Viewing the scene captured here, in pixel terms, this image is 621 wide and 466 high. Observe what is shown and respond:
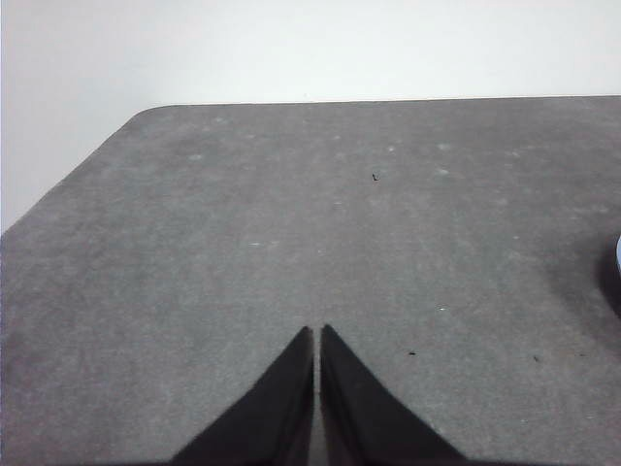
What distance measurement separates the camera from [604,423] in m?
0.227

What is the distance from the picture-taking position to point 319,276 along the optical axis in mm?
334

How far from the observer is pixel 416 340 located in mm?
277

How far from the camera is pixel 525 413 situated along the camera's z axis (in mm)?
233

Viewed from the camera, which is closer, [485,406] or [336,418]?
[336,418]

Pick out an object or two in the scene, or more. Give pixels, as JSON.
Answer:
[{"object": "plate", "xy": [619, 254]}]

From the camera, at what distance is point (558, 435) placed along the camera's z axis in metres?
0.222

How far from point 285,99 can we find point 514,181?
1.259 ft

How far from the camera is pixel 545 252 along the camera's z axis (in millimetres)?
352

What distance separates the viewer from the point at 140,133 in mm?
612

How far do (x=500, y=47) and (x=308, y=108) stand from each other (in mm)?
300

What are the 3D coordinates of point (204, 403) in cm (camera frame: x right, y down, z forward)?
(-6.2, 9.3, 24.2)

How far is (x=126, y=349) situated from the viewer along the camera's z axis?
27.6 centimetres

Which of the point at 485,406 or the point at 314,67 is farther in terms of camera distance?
the point at 314,67

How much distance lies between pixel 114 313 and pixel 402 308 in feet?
0.646

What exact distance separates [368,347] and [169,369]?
0.395ft

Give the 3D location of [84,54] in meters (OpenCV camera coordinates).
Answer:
(-0.347, -0.267, 0.660)

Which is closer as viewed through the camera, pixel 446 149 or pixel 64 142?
pixel 446 149
